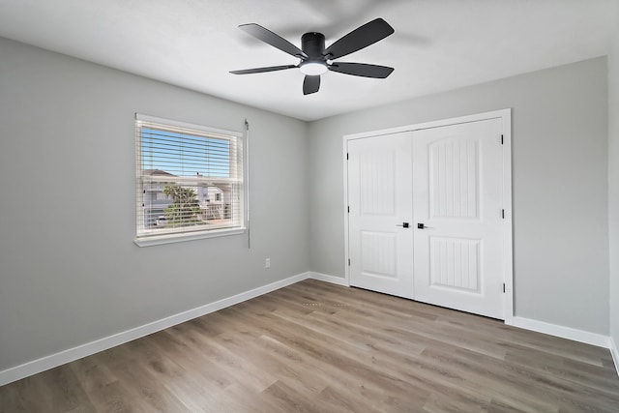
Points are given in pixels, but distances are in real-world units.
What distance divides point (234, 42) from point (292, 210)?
8.54ft

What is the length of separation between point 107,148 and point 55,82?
596 millimetres

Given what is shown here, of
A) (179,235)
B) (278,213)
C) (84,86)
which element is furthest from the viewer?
(278,213)

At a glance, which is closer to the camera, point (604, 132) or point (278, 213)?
point (604, 132)

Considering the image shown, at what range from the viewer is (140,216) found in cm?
284

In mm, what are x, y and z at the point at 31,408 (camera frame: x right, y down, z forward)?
(-1790, 1301, 1861)

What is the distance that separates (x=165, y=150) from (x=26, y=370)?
6.93 ft

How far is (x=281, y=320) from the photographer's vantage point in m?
3.11

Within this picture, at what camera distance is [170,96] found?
3041mm

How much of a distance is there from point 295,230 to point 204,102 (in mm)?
2194

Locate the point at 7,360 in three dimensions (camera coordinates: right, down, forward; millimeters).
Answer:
(-2215, 1127, 2119)

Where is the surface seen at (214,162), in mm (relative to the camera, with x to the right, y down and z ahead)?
(-1139, -532, 3457)

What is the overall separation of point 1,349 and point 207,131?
2515 millimetres

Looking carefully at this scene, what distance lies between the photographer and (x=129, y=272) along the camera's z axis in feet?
8.98

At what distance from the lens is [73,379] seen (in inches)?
84.8

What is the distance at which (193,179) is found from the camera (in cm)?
323

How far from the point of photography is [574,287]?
264cm

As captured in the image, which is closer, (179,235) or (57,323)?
(57,323)

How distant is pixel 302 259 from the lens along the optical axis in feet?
15.1

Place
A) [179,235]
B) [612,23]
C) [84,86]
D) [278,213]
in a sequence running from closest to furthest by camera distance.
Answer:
1. [612,23]
2. [84,86]
3. [179,235]
4. [278,213]

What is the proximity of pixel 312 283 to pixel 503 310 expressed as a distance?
2.41 m

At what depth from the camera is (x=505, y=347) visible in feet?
8.22

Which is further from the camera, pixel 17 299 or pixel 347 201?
pixel 347 201
